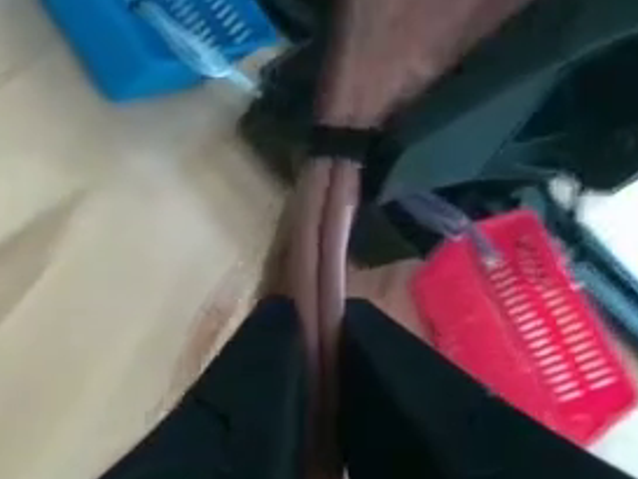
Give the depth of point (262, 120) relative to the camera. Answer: 48.1cm
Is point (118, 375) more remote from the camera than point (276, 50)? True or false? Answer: False
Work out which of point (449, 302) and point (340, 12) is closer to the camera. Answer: Point (340, 12)
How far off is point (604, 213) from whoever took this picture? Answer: 74.4cm
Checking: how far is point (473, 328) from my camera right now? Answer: 50.1cm
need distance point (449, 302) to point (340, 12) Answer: 41.9cm
